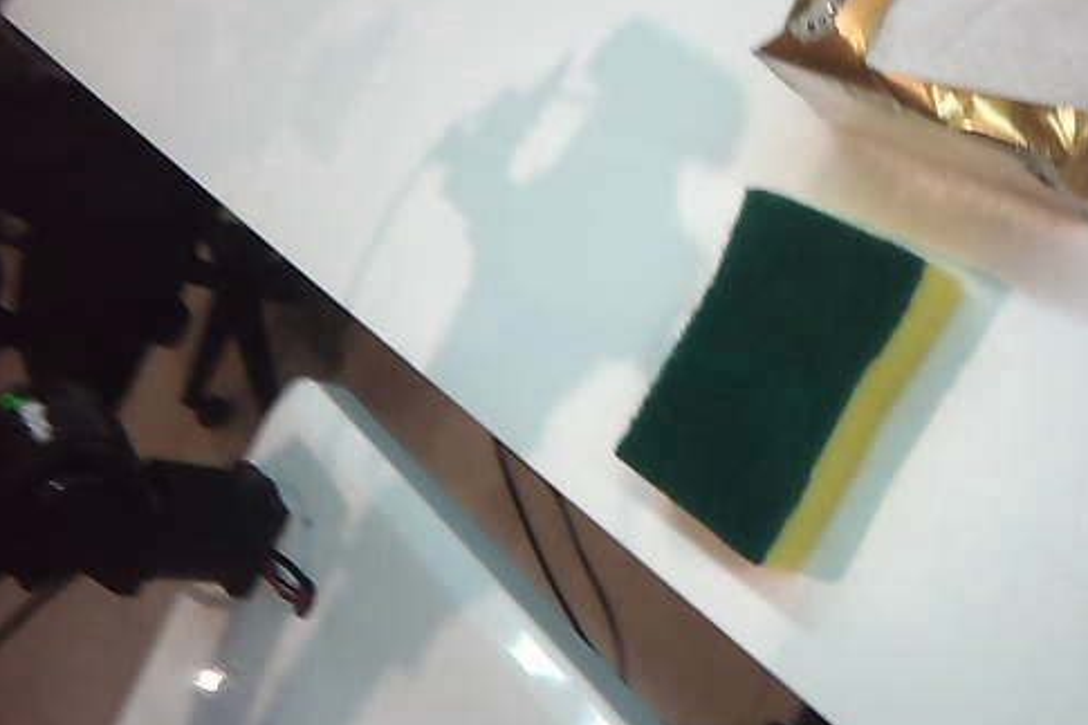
Before I do anything, I need to know how wide the sponge is. Tell me briefly. -> It's about 0.069 m across.
How long is the sponge, as best you can tell? Tell me briefly. -> close to 0.100 m
Checking: how far is the sponge from my camera right now? Tell me briefly. -> I'd estimate 0.302 m.
